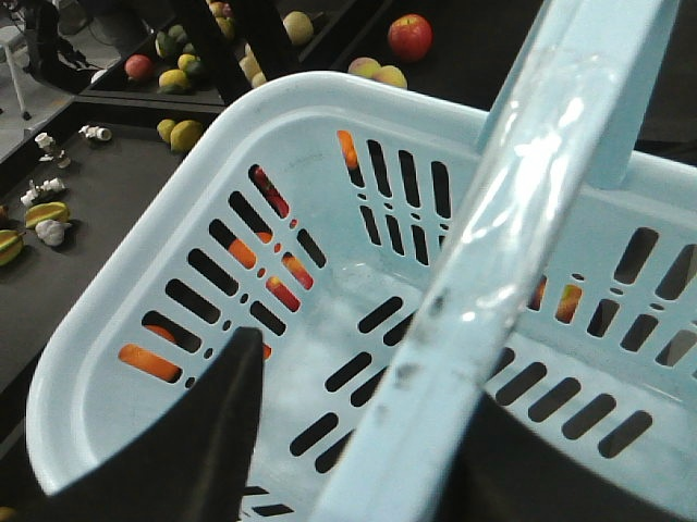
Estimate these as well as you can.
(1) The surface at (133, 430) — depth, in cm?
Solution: 24.5
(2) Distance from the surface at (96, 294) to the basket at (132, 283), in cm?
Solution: 1.5
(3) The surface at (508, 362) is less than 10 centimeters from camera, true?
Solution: no
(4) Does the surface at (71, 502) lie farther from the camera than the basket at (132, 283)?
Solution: no
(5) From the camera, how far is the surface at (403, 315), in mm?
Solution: 351
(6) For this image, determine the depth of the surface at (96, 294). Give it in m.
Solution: 0.231
